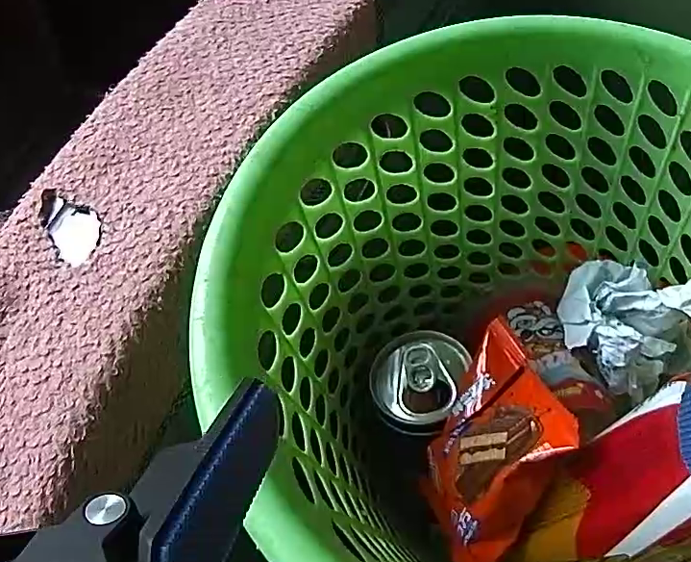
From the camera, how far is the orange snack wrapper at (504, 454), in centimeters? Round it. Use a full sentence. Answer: In this image, the depth of the orange snack wrapper at (504, 454) is roughly 23 cm.
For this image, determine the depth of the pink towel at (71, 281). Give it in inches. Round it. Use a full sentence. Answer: Looking through the camera, the pink towel at (71, 281) is about 9 in away.
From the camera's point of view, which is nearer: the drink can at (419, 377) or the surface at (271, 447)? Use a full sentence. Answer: When the drink can at (419, 377) and the surface at (271, 447) are compared by distance to the camera, the closer is the surface at (271, 447).
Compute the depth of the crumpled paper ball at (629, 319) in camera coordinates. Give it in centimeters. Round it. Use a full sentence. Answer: Seen from the camera, the crumpled paper ball at (629, 319) lies at a depth of 28 cm.
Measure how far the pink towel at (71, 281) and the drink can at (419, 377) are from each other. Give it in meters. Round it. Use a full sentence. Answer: The Euclidean distance from the pink towel at (71, 281) to the drink can at (419, 377) measures 0.17 m.
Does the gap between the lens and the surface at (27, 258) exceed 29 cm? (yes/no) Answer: No
